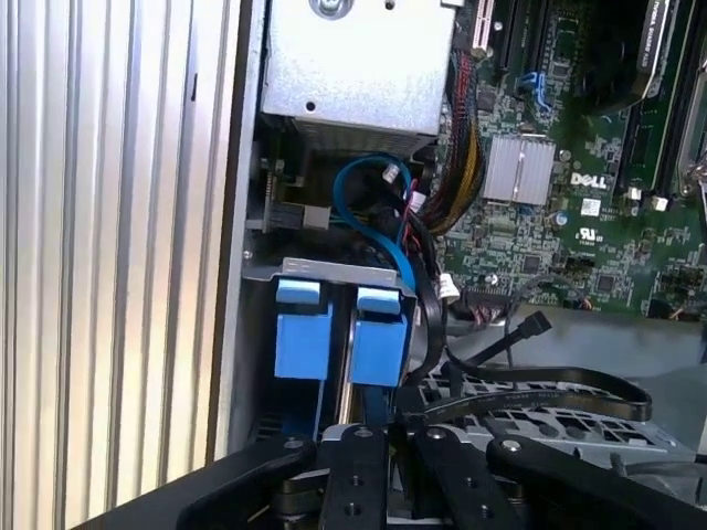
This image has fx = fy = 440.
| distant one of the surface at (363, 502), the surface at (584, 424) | the surface at (584, 424) |
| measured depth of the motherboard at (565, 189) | 0.301 meters |
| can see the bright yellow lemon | no |
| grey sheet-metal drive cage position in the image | (331, 272) |
